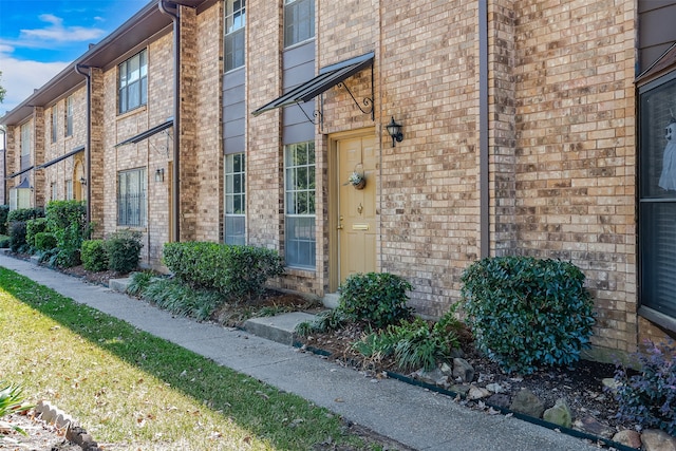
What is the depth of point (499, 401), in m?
4.605
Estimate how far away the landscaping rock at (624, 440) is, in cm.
386.8
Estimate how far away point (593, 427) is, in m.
4.113
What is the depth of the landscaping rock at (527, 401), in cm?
441.0
